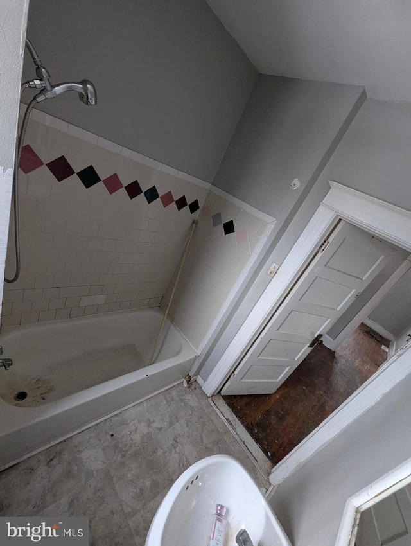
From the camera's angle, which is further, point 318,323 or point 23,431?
point 318,323

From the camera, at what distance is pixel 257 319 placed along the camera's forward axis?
1.78m

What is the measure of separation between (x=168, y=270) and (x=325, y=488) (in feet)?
5.75

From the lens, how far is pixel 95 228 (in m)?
1.57

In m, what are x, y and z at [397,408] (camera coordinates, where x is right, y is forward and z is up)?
(0.73, 0.94, -0.52)

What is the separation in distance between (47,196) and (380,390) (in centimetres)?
193

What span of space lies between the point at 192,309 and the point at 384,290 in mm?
2524

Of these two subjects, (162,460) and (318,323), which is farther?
(318,323)

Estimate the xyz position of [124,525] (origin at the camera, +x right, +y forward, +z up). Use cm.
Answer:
(-43, 129, -133)

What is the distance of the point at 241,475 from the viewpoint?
971mm

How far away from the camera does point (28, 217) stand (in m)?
1.30

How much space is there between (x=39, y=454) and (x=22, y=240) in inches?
47.9

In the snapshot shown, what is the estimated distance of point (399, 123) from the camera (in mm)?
1194

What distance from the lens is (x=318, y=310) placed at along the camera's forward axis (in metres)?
1.94

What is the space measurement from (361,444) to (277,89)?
197 cm

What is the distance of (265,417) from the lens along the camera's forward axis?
226 centimetres

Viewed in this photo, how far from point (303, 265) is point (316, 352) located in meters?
2.41

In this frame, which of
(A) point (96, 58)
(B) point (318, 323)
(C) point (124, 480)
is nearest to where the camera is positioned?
(A) point (96, 58)

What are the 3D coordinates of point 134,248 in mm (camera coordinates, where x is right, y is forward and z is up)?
(-537, 1861, 187)

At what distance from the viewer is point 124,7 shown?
1.08m

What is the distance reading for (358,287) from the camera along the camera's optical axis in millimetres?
2082

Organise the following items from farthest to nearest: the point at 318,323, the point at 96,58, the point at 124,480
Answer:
1. the point at 318,323
2. the point at 124,480
3. the point at 96,58

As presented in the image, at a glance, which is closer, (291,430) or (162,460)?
(162,460)
